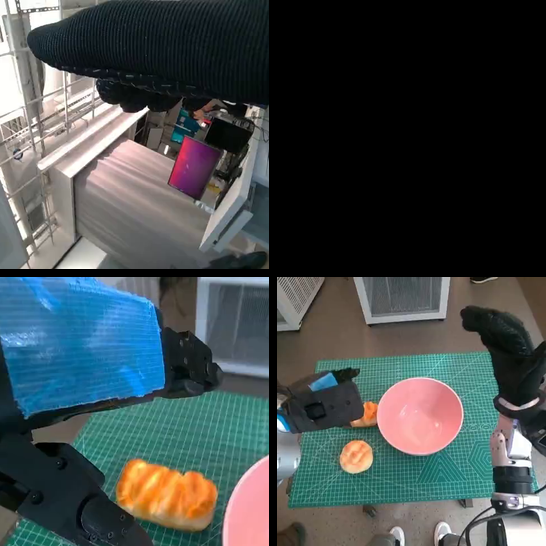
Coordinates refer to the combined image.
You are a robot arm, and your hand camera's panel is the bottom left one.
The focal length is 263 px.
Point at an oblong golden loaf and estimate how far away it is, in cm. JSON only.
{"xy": [166, 494], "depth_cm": 27.2}
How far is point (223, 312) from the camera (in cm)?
130.1
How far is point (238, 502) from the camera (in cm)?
21.7
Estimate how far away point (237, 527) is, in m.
0.224
